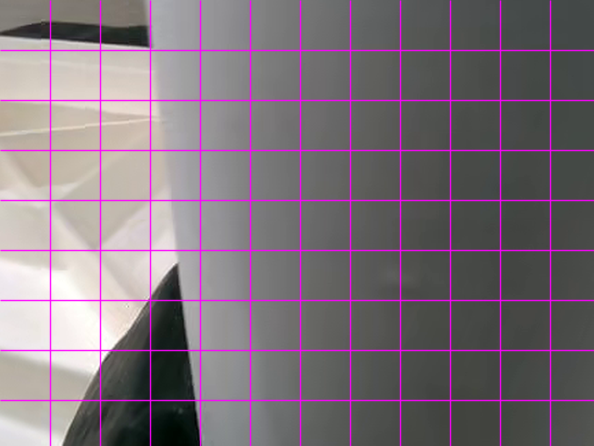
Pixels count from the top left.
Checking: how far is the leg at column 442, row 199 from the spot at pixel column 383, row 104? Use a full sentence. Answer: The 3D distance between the leg at column 442, row 199 and the spot at pixel column 383, row 104 comes to 1.0cm.
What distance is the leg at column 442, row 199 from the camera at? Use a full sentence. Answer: Seen from the camera, the leg at column 442, row 199 lies at a depth of 4.6cm.
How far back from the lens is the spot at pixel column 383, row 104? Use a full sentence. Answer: The distance from the camera to the spot at pixel column 383, row 104 is 4.3cm.
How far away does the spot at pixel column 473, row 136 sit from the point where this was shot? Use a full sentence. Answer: Seen from the camera, the spot at pixel column 473, row 136 lies at a depth of 4.3cm.
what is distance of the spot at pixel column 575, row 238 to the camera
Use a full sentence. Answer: The z-distance from the camera to the spot at pixel column 575, row 238 is 4.9cm.
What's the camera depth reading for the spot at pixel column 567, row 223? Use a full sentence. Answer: The range from the camera to the spot at pixel column 567, row 223 is 4.8cm.
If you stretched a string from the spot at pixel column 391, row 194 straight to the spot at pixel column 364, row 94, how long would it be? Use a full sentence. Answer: Taking depth into account, the spot at pixel column 391, row 194 and the spot at pixel column 364, row 94 are 0.9cm apart.
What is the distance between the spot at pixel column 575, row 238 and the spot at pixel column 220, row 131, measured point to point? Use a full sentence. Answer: The spot at pixel column 220, row 131 lies at a distance from the spot at pixel column 575, row 238 of about 3.4cm.
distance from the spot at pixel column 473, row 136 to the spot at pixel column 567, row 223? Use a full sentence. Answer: As the crow flies, the spot at pixel column 473, row 136 to the spot at pixel column 567, row 223 is 1.3cm.
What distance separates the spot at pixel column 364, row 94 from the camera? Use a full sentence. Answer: The range from the camera to the spot at pixel column 364, row 94 is 4.3cm.
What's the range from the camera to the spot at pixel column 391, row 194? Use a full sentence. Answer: Along the camera's viewing axis, the spot at pixel column 391, row 194 is 4.7cm out.
